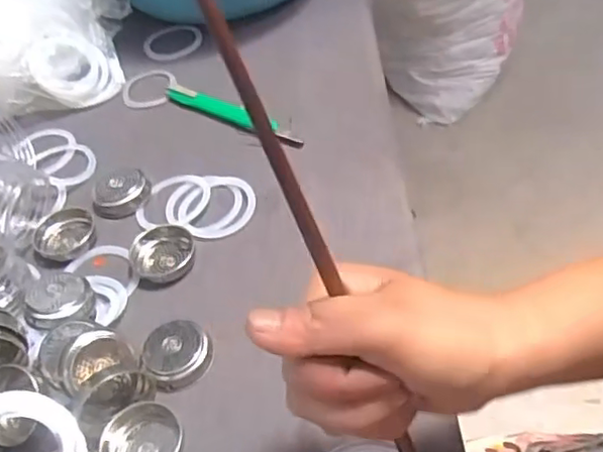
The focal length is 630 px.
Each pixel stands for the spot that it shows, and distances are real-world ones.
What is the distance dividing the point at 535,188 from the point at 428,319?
127.2cm

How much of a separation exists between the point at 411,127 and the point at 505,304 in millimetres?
1326

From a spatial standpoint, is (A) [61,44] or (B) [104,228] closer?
(B) [104,228]

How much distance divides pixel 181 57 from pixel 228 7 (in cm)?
6.8

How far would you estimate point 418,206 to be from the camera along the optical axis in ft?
4.418

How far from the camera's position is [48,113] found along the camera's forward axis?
1.882ft

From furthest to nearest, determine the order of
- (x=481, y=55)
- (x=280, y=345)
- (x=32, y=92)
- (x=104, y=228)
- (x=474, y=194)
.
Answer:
(x=481, y=55), (x=474, y=194), (x=32, y=92), (x=104, y=228), (x=280, y=345)

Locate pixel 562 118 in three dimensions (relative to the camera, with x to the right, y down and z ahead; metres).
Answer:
(0.639, -0.264, 1.540)

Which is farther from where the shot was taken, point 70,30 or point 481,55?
point 481,55

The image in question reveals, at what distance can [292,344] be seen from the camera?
0.728 feet

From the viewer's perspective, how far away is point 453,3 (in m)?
1.392

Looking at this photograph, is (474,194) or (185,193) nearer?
(185,193)

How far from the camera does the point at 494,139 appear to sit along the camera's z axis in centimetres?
149.7

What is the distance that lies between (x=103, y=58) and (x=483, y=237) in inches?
35.51

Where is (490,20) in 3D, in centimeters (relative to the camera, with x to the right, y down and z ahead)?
(44.2, -48.1, 147.2)

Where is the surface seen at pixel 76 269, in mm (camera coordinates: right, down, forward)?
(-160, 31, 452)

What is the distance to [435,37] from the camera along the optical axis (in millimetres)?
1472

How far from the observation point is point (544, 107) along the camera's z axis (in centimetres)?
155.5

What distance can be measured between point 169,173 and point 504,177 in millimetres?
1075

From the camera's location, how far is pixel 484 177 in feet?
4.644

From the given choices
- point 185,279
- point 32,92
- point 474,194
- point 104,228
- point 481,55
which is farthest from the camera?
point 481,55

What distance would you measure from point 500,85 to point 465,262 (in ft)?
1.845

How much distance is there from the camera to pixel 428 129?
1.520 metres
